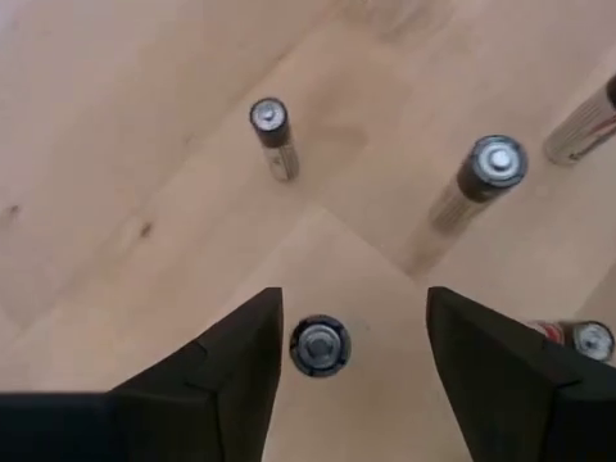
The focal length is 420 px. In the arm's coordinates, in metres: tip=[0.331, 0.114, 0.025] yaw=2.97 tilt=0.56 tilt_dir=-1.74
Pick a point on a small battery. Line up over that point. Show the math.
Small battery: at (585, 335)
Going straight down, the gripper lands at: (353, 311)
Gap right in the image ≈ 0.053 m
Gap up in the image ≈ -0.007 m
Image right, in the arm's axes = (cos(yaw), sin(yaw)) = (cos(2.97), sin(2.97)) = (-0.985, 0.171)
Image up, in the arm's axes = (-sin(yaw), cos(yaw)) = (-0.171, -0.985)
Move = gap right × image right + gap up × image up = 0.053 × (-0.985, 0.171) + (-0.007) × (-0.171, -0.985) = (-0.051, 0.016) m
New position = tip + move = (0.331, 0.114) + (-0.051, 0.016) = (0.280, 0.130) m
Distance to move = √((-0.051)² + 0.016²) = 0.053 m
Already lined up (within 0.02 m)? 0.053 ≥ 0.02, so no
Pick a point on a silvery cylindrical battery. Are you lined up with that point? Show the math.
Silvery cylindrical battery: at (492, 172)
Going straight down, the gripper lands at: (353, 311)
Gap right in the image ≈ 0.031 m
Gap up in the image ≈ 0.032 m
Image right, in the arm's axes = (cos(yaw), sin(yaw)) = (cos(2.97), sin(2.97)) = (-0.985, 0.171)
Image up, in the arm's axes = (-sin(yaw), cos(yaw)) = (-0.171, -0.985)
Move = gap right × image right + gap up × image up = 0.031 × (-0.985, 0.171) + 0.032 × (-0.171, -0.985) = (-0.036, -0.026) m
New position = tip + move = (0.331, 0.114) + (-0.036, -0.026) = (0.295, 0.088) m
Distance to move = √((-0.036)² + (-0.026)²) = 0.044 m
Lined up (within 0.02 m)? 0.044 ≥ 0.02, so no
